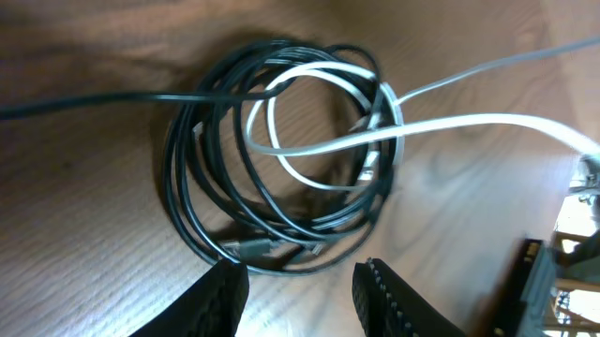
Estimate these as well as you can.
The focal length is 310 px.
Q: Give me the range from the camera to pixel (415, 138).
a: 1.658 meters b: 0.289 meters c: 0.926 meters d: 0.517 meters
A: b: 0.289 meters
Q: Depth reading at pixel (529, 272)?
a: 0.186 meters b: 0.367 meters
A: b: 0.367 meters
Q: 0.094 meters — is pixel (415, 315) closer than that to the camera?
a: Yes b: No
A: a: Yes
